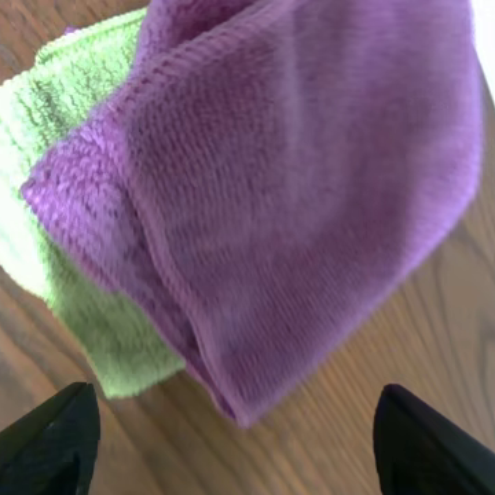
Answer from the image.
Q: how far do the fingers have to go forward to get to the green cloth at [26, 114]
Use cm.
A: 5.8
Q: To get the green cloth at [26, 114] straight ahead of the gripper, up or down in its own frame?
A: up
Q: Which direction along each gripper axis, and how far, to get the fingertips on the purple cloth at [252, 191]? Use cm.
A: right 0.6; up 3.3; forward 4.5
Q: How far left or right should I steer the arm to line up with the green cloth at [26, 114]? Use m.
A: left 0.057
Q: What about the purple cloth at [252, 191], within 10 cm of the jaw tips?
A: Yes.
